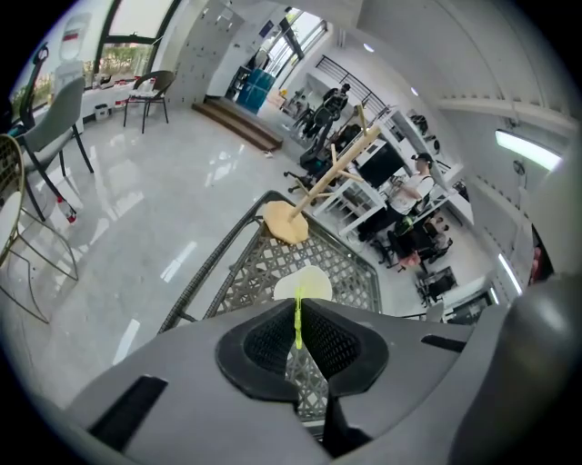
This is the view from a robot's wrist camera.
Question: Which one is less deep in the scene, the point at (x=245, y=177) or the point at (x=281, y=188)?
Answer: the point at (x=245, y=177)

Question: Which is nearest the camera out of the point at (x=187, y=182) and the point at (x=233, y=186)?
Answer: the point at (x=187, y=182)

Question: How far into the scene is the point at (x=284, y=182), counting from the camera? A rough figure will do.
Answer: 1.7 metres

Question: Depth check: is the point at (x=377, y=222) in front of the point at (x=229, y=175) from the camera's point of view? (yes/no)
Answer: no

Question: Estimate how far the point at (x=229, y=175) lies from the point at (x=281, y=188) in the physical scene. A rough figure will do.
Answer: 0.6 metres

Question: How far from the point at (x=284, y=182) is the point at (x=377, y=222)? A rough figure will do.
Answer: 1.4 metres

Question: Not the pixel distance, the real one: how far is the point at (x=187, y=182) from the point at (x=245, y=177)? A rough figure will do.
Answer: 0.6 metres

